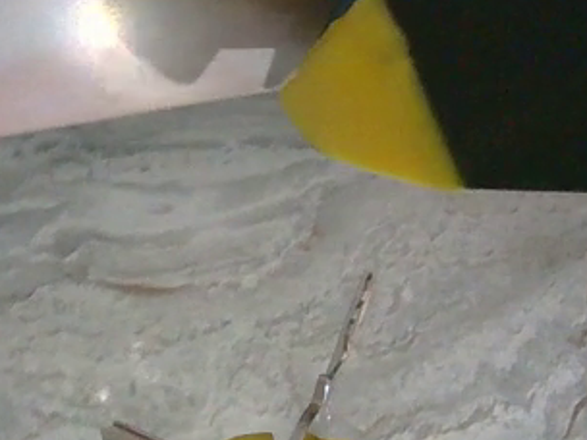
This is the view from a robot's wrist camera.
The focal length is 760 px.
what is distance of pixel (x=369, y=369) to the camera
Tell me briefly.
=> The depth of pixel (x=369, y=369) is 0.224 meters.
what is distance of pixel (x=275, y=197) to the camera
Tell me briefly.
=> The depth of pixel (x=275, y=197) is 0.228 meters.
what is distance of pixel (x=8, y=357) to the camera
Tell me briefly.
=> The depth of pixel (x=8, y=357) is 0.161 meters.
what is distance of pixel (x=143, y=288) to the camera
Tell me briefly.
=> The depth of pixel (x=143, y=288) is 0.188 meters.
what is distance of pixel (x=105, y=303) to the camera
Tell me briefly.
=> The depth of pixel (x=105, y=303) is 0.180 meters.
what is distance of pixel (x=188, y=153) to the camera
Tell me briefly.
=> The depth of pixel (x=188, y=153) is 0.214 meters.
